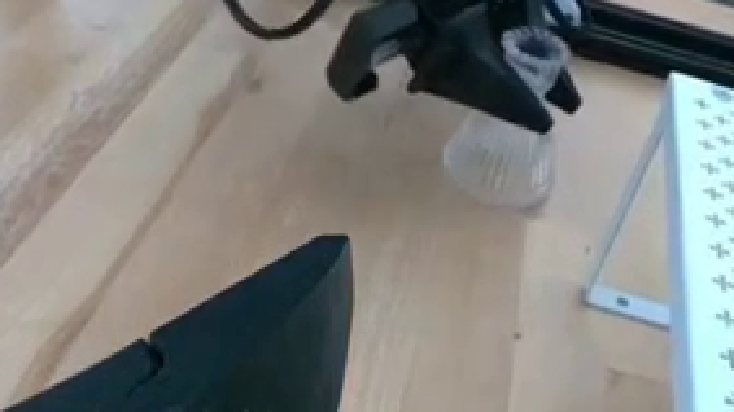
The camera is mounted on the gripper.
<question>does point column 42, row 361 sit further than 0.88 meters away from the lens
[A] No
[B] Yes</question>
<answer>A</answer>
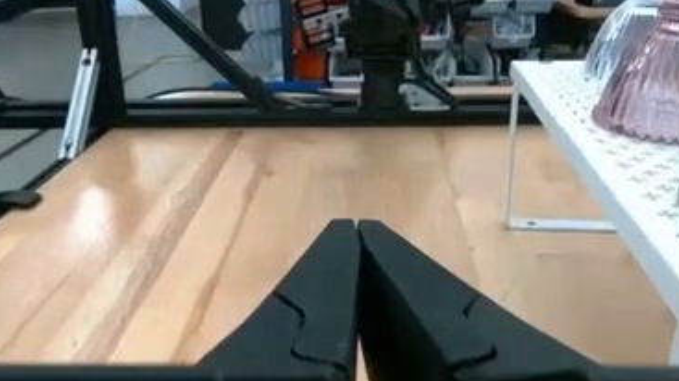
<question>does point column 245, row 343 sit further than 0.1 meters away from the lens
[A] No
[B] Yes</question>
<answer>A</answer>
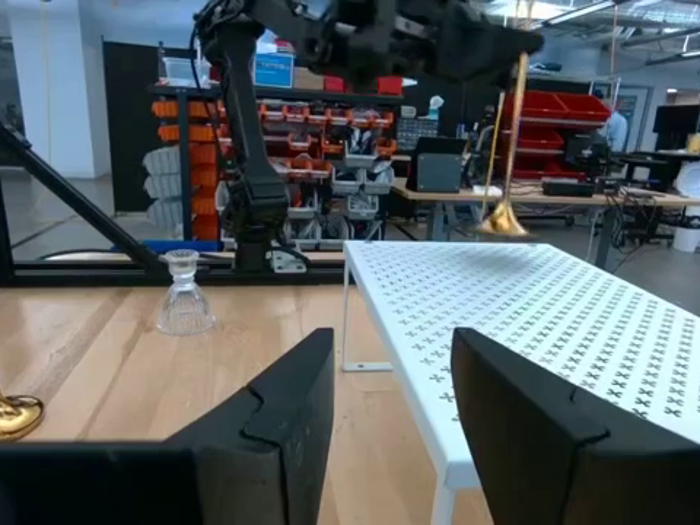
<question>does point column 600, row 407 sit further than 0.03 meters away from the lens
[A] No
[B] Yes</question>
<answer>B</answer>
